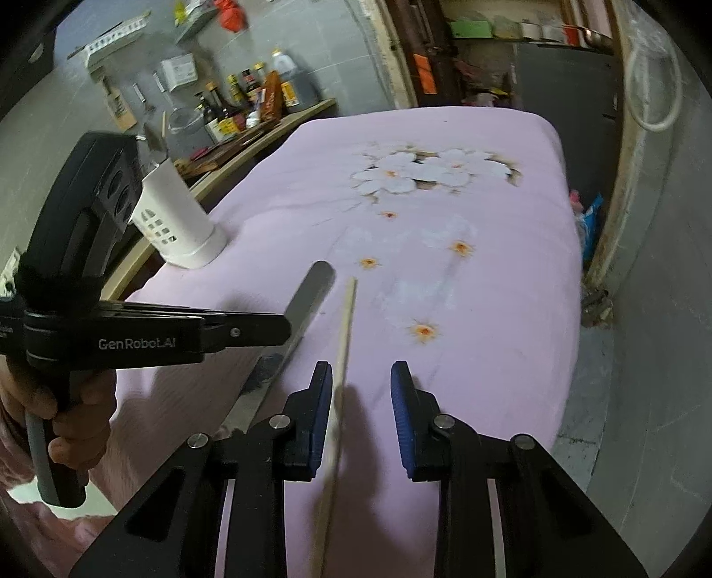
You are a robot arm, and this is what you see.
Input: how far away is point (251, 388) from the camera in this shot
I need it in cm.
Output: 15.7 centimetres
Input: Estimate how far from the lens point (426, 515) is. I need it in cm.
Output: 8.8 centimetres
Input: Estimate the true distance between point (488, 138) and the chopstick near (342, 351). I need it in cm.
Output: 30.9 centimetres
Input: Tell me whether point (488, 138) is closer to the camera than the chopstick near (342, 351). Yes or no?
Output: No
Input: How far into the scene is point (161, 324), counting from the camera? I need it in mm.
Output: 77 millimetres
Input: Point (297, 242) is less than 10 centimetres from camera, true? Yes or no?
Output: No
